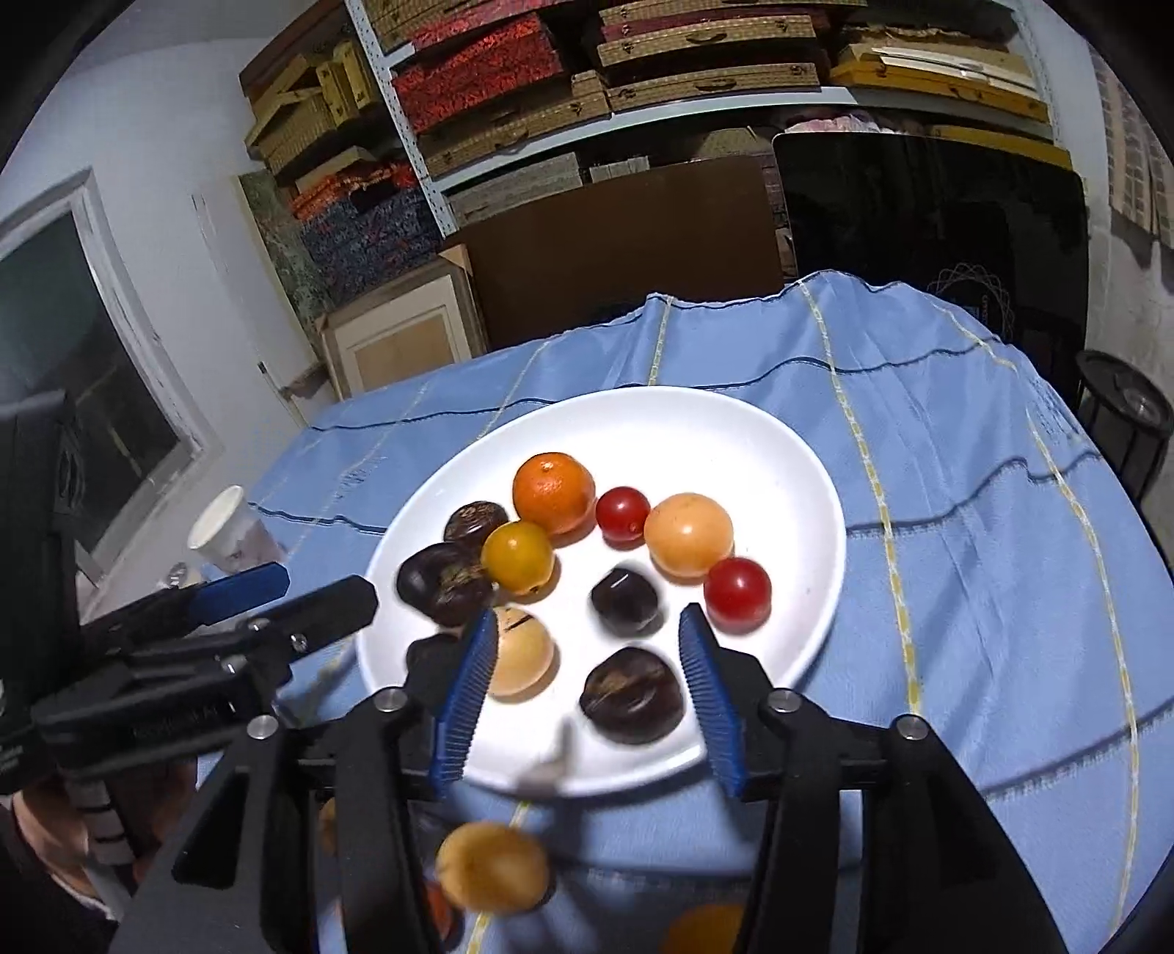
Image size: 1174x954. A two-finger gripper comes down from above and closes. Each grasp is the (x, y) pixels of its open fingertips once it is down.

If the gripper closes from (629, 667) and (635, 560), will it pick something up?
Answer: No

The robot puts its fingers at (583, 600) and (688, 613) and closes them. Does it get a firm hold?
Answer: Yes

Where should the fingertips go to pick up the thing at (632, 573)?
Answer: [[583, 614], [682, 599]]

